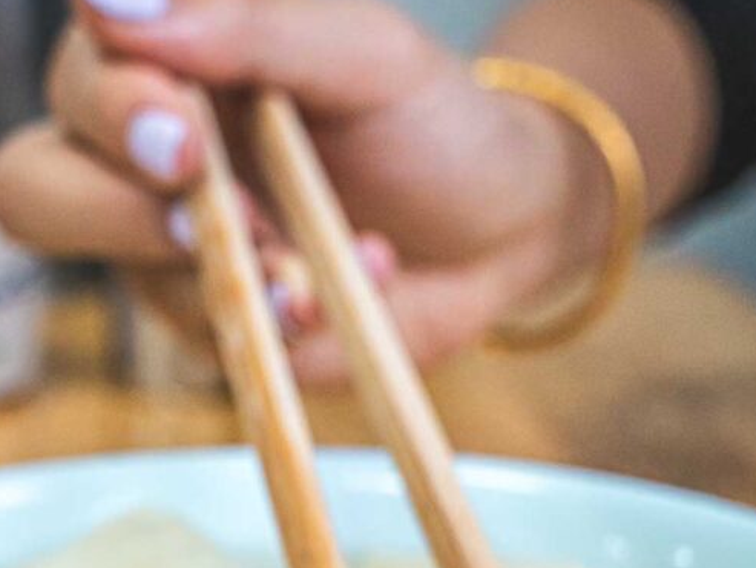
Question: How wide should I open the fingers to get around the gold bangle bracelet near (617, 169), in mm? Number only.
Answer: 57

Question: For this image, determine the depth of the gold bangle bracelet near (617, 169). [mm] Number only.
Answer: 528

